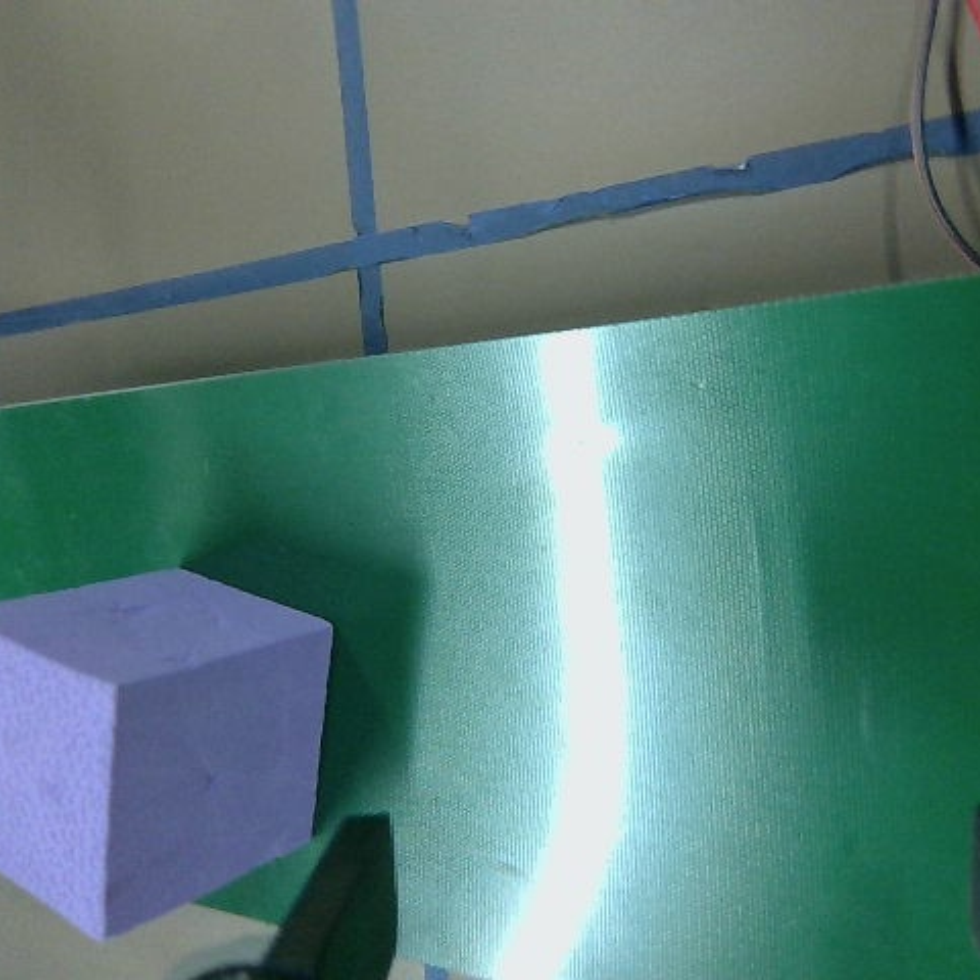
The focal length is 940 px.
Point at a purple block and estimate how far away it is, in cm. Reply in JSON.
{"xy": [141, 713], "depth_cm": 20.3}
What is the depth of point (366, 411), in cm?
23.1
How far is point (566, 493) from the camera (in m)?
0.207
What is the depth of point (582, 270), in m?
0.276
